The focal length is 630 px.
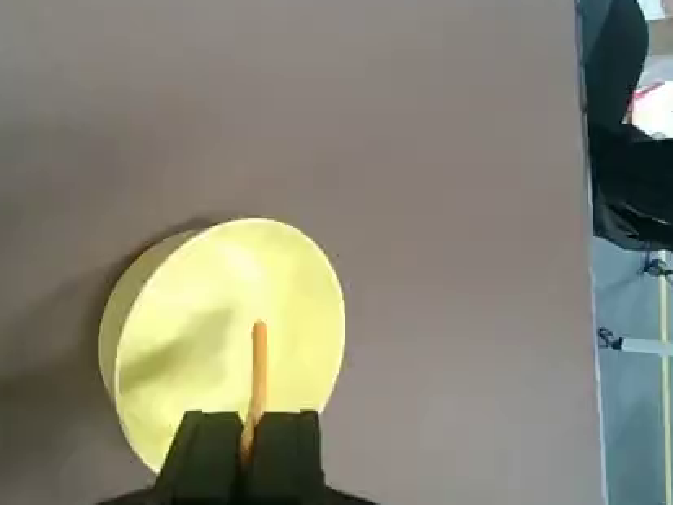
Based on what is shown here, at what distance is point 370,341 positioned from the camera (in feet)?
1.286

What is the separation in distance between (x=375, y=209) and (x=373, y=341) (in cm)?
8.3

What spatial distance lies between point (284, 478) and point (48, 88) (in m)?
0.192

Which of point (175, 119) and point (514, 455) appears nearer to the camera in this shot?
point (175, 119)

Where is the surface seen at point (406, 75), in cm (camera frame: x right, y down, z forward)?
(4.1, -10.5, 37.6)

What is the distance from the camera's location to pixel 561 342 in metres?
0.563

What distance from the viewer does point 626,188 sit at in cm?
95.4

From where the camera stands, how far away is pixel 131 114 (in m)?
0.264

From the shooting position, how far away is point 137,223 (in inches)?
10.76

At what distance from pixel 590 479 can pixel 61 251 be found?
0.595 metres

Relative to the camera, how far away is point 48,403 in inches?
10.15

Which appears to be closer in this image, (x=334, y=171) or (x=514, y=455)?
(x=334, y=171)

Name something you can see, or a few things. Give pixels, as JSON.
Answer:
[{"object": "gray cup brush", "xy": [256, 368]}]

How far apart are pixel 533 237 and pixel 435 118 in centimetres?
15.4

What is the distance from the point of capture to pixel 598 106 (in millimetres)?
1104

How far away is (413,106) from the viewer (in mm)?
385

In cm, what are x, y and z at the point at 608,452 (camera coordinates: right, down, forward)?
(103.8, 76.5, 248.4)

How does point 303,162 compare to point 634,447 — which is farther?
point 634,447
